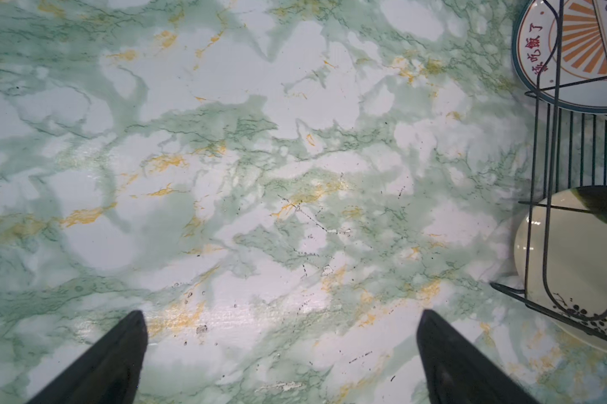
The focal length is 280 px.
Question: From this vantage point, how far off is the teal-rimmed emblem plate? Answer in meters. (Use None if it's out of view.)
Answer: ~0.305 m

